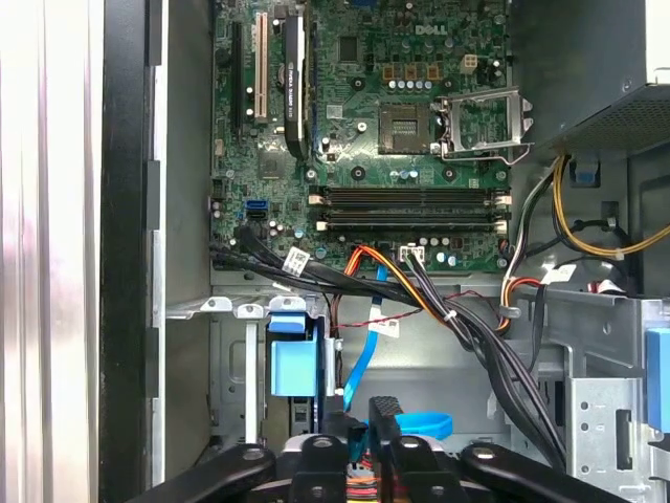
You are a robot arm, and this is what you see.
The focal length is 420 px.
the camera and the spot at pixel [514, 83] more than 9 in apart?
Yep
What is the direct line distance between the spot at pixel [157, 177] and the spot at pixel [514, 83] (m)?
0.299 m
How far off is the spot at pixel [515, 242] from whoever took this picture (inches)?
13.6 in
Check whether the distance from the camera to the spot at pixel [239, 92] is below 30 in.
Yep
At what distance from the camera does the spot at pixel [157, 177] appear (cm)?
18.9 cm
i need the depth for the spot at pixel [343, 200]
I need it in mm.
332 mm
